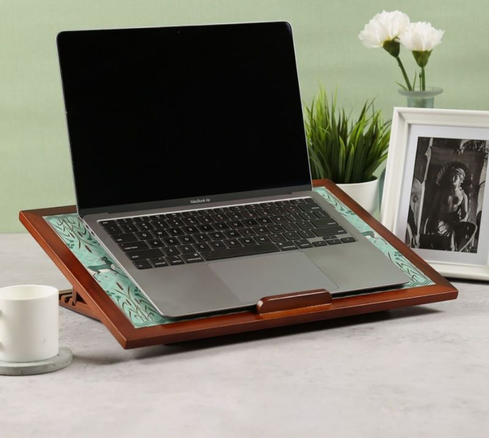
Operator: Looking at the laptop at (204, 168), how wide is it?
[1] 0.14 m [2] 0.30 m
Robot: [2] 0.30 m
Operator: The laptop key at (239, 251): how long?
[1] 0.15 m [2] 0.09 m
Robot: [2] 0.09 m
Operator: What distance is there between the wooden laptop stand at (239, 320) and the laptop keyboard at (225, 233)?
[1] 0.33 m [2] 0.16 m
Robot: [2] 0.16 m
